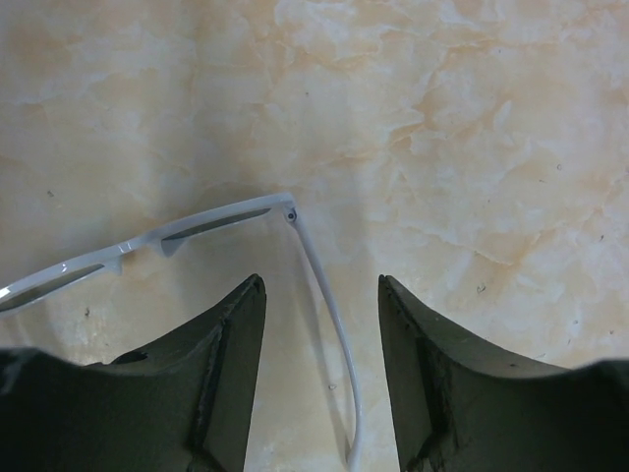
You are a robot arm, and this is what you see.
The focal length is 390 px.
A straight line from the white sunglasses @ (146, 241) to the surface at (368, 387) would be 13.9 centimeters long.
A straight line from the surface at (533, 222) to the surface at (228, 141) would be 18.0 centimeters long.
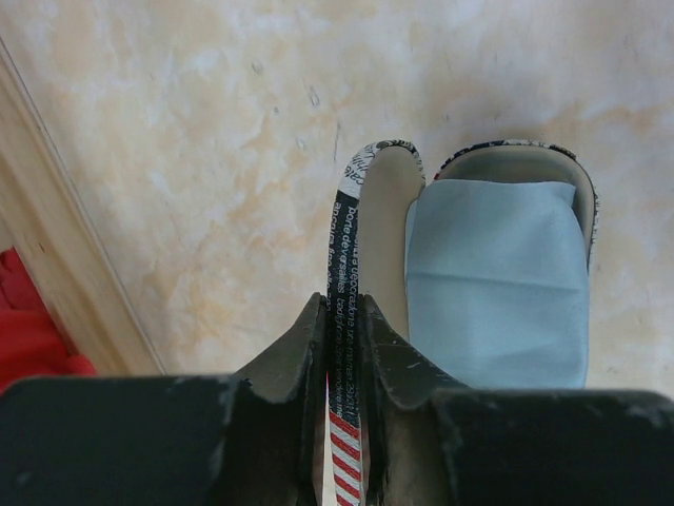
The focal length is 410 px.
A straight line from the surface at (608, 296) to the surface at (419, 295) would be 8.1 centimeters long.
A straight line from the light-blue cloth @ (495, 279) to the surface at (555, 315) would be 2.3 centimeters long.
